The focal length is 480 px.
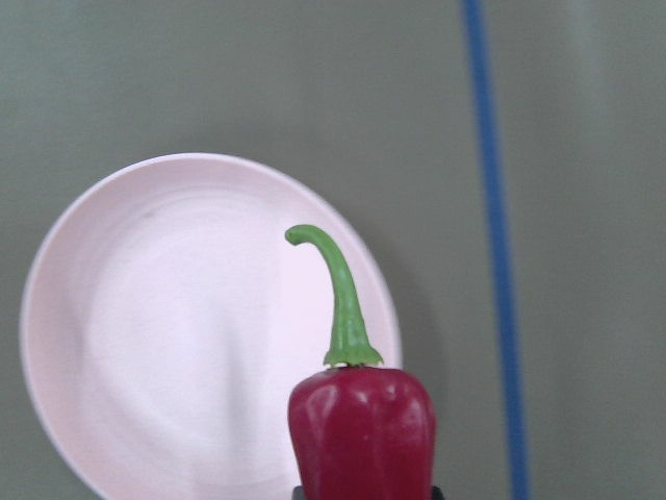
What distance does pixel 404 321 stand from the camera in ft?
0.867

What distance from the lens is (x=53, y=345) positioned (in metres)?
0.277

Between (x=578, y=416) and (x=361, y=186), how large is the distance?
0.551ft

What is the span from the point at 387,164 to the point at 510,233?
0.076m

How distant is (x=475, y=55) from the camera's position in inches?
10.25

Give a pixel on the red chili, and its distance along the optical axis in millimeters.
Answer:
(361, 431), 125 millimeters

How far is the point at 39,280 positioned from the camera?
10.64 inches

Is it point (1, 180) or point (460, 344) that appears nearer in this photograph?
point (460, 344)

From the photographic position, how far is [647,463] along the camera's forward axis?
25.2 centimetres

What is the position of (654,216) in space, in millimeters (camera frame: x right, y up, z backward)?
(167, 19, -251)

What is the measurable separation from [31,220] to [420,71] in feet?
0.791

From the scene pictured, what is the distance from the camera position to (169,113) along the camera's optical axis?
0.914ft

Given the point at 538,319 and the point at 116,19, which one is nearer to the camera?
the point at 538,319

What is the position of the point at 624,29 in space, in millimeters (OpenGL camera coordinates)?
(153, 117, -252)

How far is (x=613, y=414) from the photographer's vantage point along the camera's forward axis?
253 mm

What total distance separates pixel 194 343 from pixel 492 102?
0.210 m

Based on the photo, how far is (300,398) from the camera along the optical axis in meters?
0.136

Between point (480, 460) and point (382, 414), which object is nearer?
point (382, 414)
